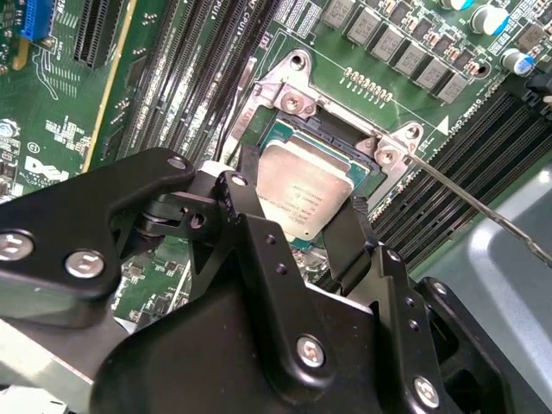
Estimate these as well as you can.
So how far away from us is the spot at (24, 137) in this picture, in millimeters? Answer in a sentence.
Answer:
The z-distance from the camera to the spot at (24, 137) is 146mm.
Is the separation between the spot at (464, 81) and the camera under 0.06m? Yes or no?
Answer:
no
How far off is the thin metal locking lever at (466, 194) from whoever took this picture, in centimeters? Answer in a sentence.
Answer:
The thin metal locking lever at (466, 194) has a depth from the camera of 11.2cm.
